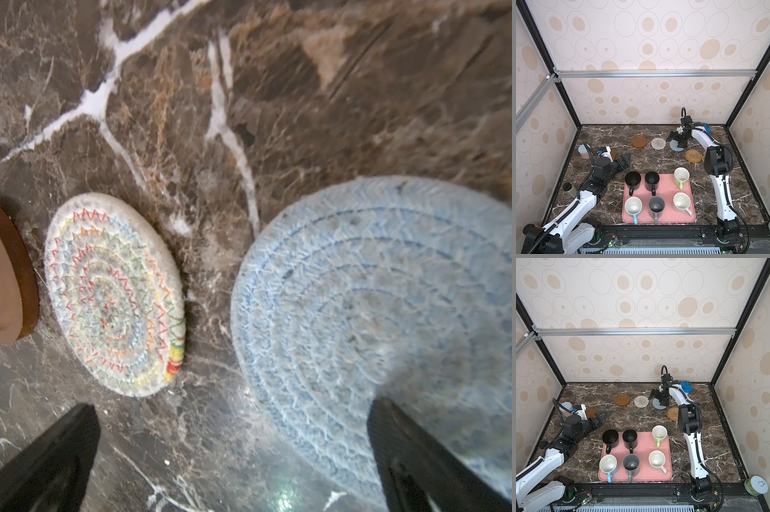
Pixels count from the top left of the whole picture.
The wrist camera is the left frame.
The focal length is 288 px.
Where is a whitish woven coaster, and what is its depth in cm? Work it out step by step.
Position in the image: (114, 294)
Edges: (76, 196), (157, 391)
Size in the image = √((157 − 76)² + (391 − 196)²) = 211 px
Real size ≈ 10.1 cm
Depth = focal length × real size ÷ size in the image = 288 × 10.1 ÷ 211 = 13.8 cm
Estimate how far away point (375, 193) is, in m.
0.08
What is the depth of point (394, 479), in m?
0.08
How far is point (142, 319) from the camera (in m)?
0.14
